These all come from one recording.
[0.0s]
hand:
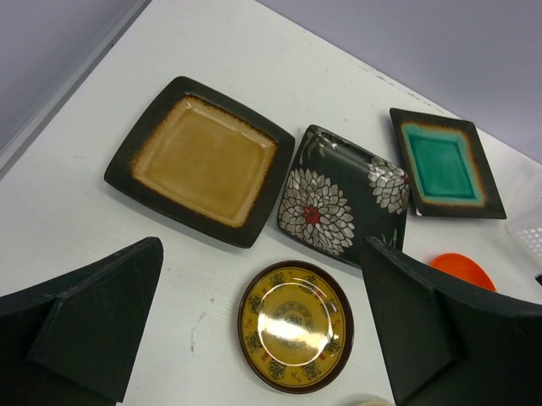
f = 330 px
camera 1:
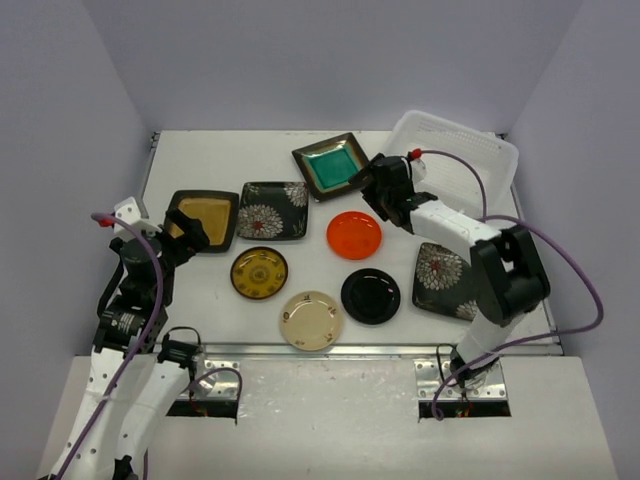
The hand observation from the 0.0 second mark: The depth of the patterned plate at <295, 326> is three hundred ninety-six millimetres.
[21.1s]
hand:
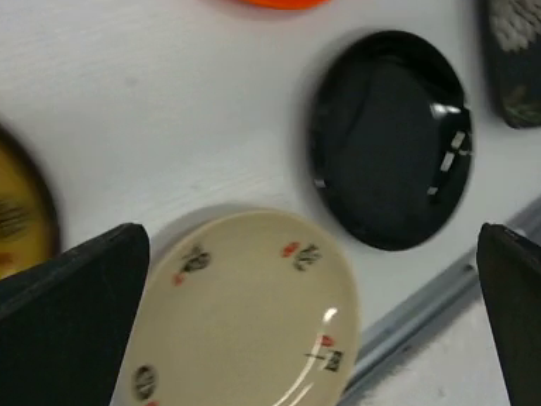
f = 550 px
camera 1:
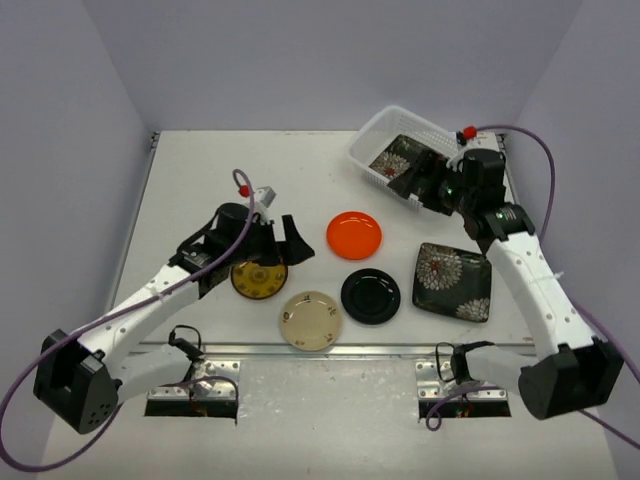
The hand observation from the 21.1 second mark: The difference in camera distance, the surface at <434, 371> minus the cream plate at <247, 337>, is eighty-one millimetres.
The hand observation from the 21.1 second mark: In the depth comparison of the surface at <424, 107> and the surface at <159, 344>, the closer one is the surface at <159, 344>.
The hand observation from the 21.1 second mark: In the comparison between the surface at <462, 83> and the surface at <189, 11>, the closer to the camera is the surface at <189, 11>.
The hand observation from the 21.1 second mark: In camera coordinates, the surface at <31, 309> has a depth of one hundred millimetres.
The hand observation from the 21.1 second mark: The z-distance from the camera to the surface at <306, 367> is three hundred forty-nine millimetres.
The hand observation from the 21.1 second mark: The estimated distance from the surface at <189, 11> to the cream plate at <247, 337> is one hundred eighty-six millimetres.
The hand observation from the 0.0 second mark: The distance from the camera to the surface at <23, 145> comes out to three hundred seventy millimetres.
